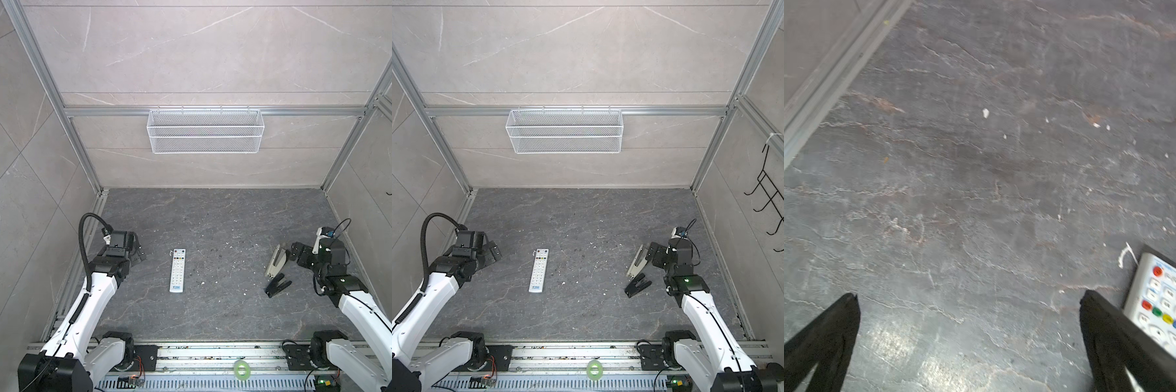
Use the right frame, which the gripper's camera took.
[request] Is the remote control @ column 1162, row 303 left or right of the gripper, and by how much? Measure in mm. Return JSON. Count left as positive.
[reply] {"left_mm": -182}
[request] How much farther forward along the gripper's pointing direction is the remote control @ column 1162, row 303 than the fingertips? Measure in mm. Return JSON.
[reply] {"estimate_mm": 78}
